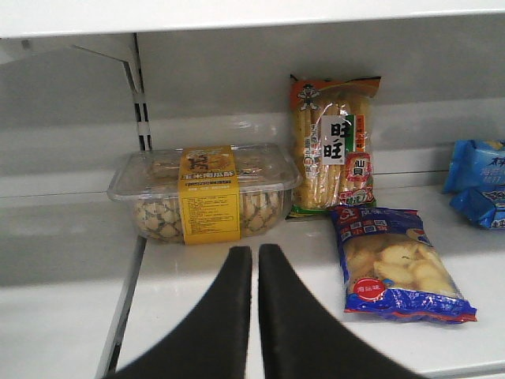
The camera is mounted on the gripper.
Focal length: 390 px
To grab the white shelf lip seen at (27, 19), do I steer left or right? My answer: left.
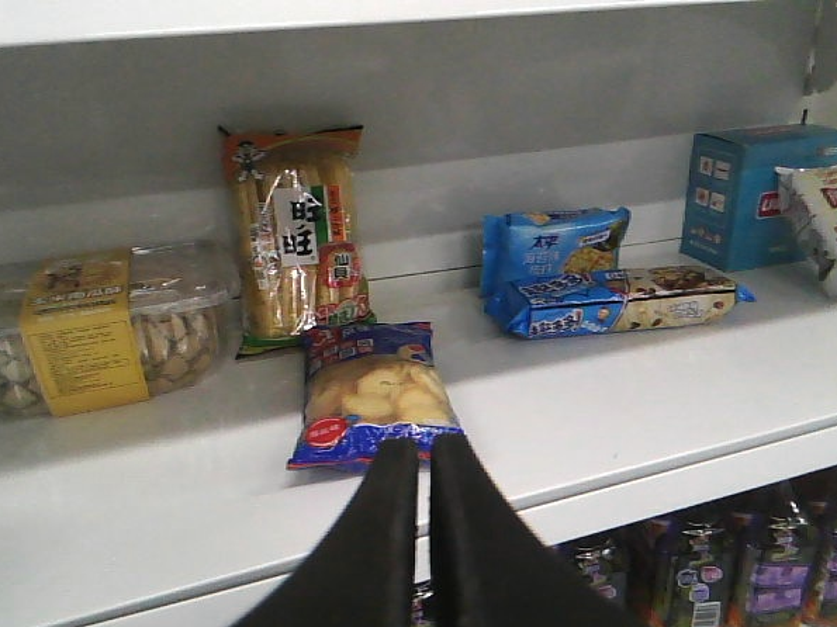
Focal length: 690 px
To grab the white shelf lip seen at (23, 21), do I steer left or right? My answer: left.
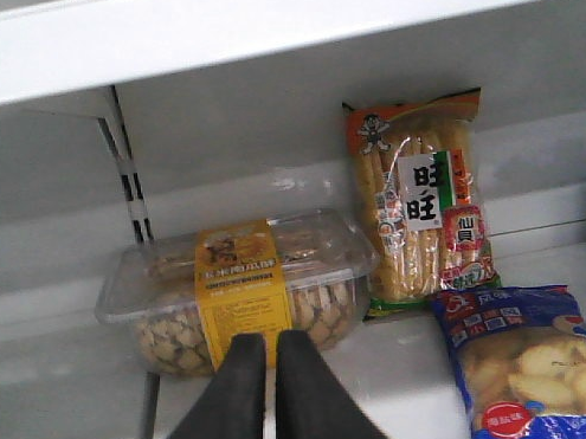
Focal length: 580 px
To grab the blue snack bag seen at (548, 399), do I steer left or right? My answer: right.
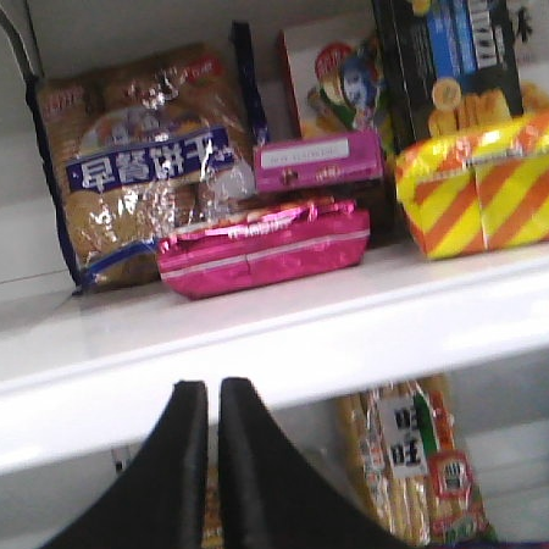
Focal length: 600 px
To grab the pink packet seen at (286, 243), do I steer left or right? My answer: right.
